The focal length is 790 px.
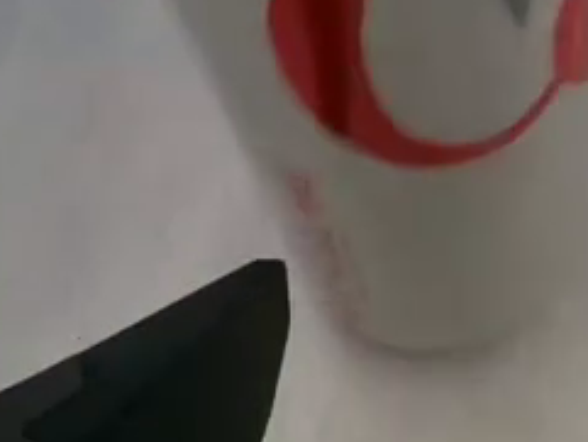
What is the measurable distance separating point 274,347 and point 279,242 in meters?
0.081

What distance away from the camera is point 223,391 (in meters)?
0.091

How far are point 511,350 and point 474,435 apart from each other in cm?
1.9

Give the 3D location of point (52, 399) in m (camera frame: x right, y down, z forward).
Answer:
(-0.020, 0.015, 0.073)

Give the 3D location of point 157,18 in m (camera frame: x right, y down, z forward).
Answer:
(-0.039, -0.059, 0.236)

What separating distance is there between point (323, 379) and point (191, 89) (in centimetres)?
9.1

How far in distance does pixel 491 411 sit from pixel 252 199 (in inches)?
3.01

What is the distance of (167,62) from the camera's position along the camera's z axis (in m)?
0.226

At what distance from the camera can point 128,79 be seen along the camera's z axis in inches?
8.89

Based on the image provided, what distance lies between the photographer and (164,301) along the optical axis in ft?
0.611

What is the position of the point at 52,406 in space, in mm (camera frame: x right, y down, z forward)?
(-20, 15, 72)

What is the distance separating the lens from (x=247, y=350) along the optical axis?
0.319 ft

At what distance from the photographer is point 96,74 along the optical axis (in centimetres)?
22.9

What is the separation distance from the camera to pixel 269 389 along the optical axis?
0.106 meters

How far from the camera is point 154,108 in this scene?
0.714ft

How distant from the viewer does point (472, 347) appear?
16.1cm
